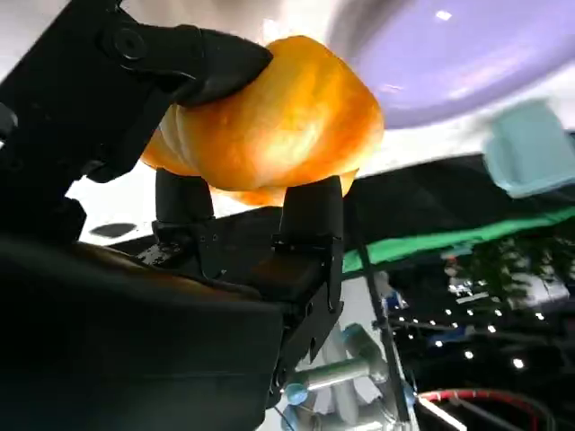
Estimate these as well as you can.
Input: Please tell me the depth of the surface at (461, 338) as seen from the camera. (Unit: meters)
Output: 4.626 meters
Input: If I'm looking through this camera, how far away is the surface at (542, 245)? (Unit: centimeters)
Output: 359.5 centimeters
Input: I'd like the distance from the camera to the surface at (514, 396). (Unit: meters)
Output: 4.267 meters
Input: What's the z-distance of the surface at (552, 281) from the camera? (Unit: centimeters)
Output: 370.9 centimeters
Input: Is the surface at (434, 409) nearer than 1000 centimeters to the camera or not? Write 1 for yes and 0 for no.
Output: 1
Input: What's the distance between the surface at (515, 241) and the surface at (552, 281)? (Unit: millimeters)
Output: 569 millimeters
